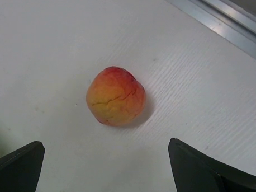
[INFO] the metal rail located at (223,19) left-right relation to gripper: Right.
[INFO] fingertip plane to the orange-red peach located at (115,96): 3.0 inches.
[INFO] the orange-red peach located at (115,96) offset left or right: Right by 0.3 inches.
